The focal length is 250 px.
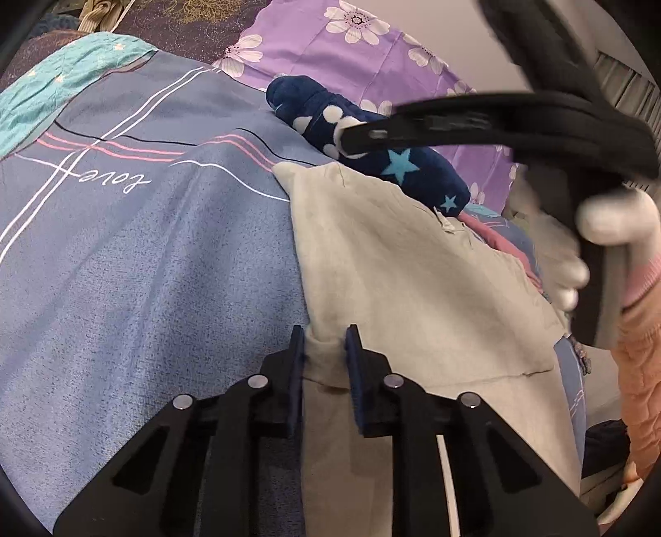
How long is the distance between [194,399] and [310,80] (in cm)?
41.8

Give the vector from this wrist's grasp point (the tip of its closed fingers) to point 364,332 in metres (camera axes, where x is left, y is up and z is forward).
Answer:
(-0.020, 0.000, 0.004)

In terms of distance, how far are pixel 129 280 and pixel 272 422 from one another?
0.297 feet

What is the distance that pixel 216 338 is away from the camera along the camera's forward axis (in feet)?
0.329

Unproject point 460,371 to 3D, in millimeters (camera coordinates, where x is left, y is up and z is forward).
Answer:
(-98, -76, 159)

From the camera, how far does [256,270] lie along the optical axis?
13.6 centimetres

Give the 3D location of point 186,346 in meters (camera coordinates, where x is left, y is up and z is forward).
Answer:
(0.059, -0.032, 0.090)

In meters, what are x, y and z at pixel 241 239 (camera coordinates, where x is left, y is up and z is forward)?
(0.051, 0.017, 0.143)

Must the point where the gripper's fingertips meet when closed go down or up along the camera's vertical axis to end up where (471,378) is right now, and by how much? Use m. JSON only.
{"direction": "down", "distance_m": 0.049}

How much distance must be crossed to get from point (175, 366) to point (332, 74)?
90.3 cm

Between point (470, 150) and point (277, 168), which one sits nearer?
point (277, 168)

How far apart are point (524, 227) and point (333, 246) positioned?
1.441 metres

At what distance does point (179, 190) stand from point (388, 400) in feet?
0.516

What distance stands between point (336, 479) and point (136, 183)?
23.0cm

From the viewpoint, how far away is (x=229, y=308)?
113 millimetres

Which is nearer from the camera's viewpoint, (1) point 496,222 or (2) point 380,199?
(2) point 380,199

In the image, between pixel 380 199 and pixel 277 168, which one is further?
pixel 380 199

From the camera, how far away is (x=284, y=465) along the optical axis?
0.078 m

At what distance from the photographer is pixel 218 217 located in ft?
0.456

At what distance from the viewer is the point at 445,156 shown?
924 mm

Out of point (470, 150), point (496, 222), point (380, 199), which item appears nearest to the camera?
point (380, 199)

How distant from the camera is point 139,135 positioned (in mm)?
185

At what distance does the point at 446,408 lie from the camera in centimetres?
6.8

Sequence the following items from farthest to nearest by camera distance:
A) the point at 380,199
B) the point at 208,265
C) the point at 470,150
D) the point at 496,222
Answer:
the point at 470,150 → the point at 496,222 → the point at 380,199 → the point at 208,265

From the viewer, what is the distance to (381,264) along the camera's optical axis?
18.3cm

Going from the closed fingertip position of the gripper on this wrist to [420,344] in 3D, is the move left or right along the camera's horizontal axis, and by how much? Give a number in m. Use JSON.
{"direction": "right", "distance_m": 0.061}

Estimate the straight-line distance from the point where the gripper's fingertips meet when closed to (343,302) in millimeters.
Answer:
20
